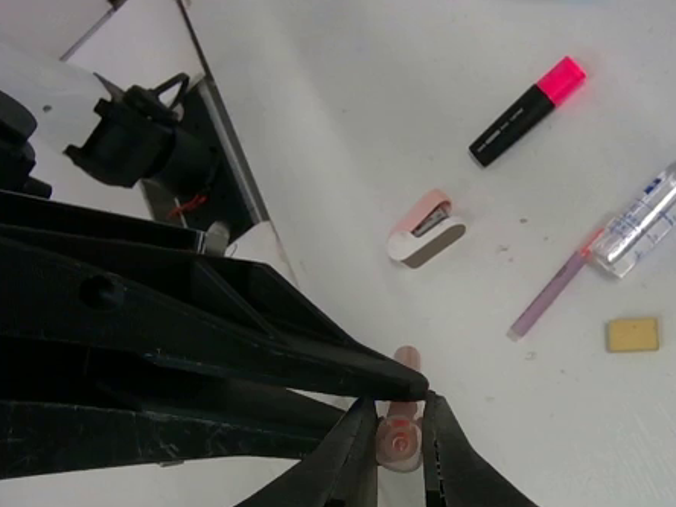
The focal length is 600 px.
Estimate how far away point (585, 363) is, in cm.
44.1
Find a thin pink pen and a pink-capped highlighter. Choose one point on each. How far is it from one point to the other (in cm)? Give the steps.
Thin pink pen: pixel (579, 259), depth ≈ 44.8 cm
Pink-capped highlighter: pixel (565, 76), depth ≈ 46.8 cm
Offset across the image ≈ 14.6 cm
Depth offset = 46.8 - 44.8 = 2.0 cm
Distance = sqrt(offset across the image^2 + depth offset^2) = sqrt(14.6^2 + 2.0^2) = 14.7 cm
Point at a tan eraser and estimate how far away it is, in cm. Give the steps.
Pixel: (629, 335)
Edges: (608, 335), (658, 335)
Size in the image = 658 - 608 = 50 px
Real size ≈ 3.3 cm
Depth = focal length * real size / size in the image = 600 * 3.3 / 50 = 39.6 cm
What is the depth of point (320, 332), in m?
0.184
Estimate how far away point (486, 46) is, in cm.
51.8
